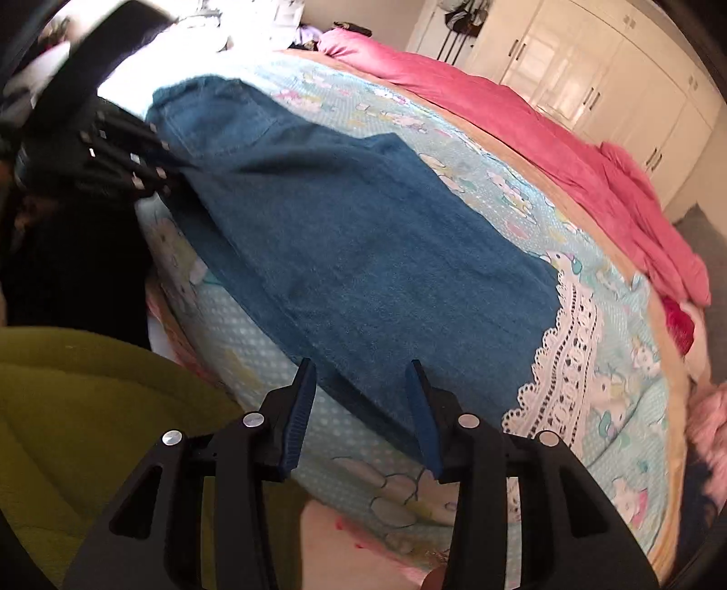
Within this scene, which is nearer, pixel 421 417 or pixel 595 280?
pixel 421 417

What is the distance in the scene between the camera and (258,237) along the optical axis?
154mm

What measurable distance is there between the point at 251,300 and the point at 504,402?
0.15m

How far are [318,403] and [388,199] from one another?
144 millimetres

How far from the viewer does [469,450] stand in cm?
6.3

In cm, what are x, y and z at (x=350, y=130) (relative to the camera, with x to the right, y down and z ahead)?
(-1.4, -22.3, 32.2)

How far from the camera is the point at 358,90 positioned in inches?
19.25

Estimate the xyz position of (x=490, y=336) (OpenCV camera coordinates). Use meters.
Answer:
(0.076, 0.023, 0.152)

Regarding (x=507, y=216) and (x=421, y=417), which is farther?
(x=507, y=216)

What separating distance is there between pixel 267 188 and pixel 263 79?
0.45 metres

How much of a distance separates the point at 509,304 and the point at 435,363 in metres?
0.07

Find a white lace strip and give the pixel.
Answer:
(560,363)

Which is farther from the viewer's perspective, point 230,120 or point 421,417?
point 230,120

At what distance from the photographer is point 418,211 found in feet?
0.63

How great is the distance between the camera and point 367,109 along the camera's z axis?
0.41m

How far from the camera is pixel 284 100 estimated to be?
0.35m

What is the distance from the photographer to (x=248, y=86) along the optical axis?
0.766 feet

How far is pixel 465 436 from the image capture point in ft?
0.22
